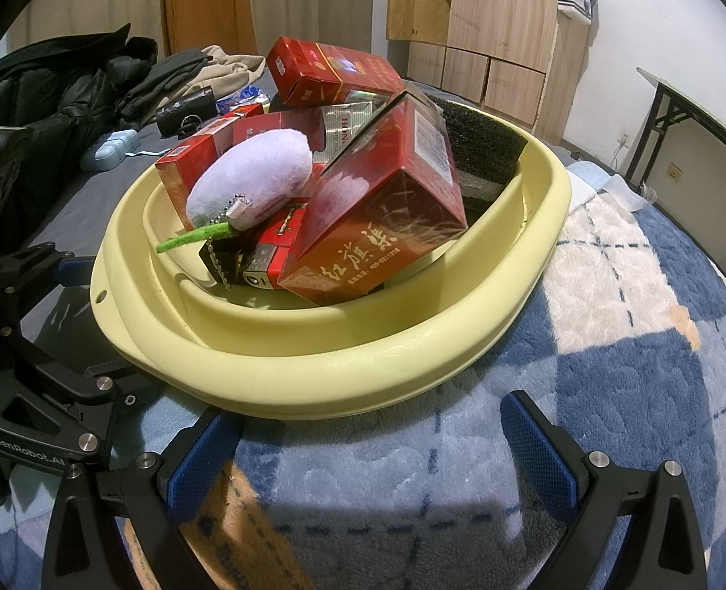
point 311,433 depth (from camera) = 98 millimetres.
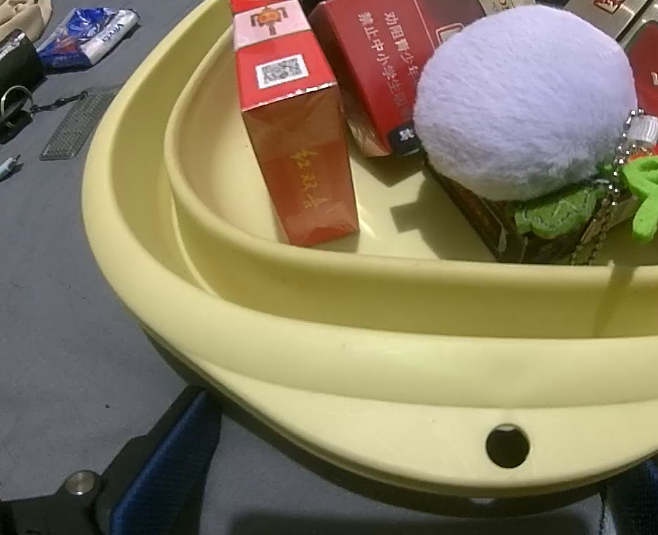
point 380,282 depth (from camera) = 75 millimetres.
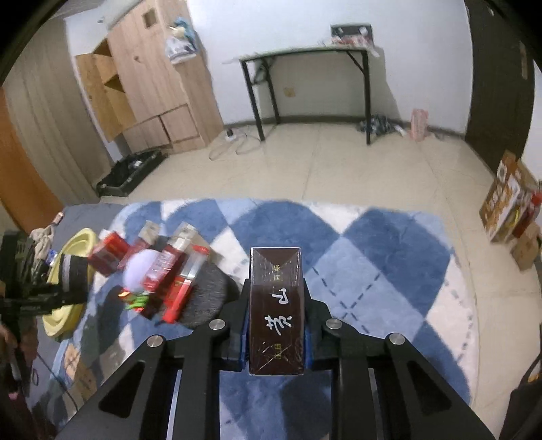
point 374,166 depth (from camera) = 1037 millimetres.
